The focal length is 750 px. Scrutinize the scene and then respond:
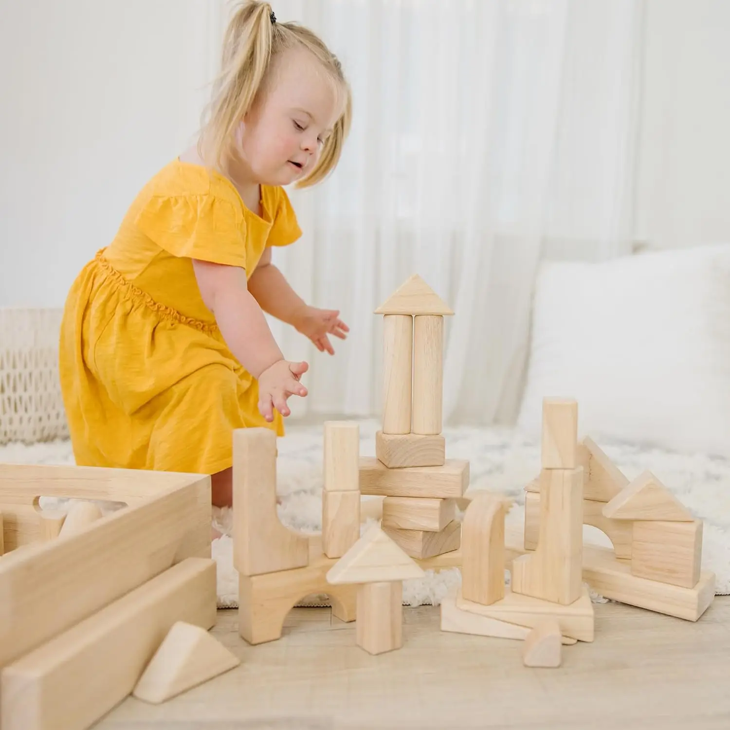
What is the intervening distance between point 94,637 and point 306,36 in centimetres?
81

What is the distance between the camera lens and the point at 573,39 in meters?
1.62

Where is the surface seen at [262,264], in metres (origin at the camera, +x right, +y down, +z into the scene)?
(-0.17, -0.17, 1.26)

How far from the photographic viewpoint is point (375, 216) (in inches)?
62.5

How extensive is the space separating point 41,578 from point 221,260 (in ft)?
1.65

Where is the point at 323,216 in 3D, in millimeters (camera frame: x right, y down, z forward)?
(-88, -313, 1587)

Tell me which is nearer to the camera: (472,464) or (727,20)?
(472,464)

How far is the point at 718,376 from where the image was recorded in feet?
4.39

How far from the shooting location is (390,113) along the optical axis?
5.19ft

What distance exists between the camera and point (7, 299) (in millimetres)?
1742

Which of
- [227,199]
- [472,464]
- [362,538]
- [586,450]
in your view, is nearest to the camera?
[362,538]

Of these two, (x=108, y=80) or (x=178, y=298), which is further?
(x=108, y=80)

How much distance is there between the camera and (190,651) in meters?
0.56

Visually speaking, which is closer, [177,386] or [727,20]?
[177,386]

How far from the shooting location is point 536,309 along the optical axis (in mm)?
1611

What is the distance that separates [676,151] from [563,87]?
31 cm

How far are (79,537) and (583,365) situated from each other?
1.13m

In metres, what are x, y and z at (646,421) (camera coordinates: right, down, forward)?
(0.51, 0.10, 1.36)

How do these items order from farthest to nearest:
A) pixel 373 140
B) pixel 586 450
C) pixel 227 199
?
1. pixel 373 140
2. pixel 227 199
3. pixel 586 450

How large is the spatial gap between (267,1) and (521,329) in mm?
861

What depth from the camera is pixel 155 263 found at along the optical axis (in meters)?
1.05

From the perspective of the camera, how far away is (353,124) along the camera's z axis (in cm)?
157

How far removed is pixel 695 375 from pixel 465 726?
100 cm
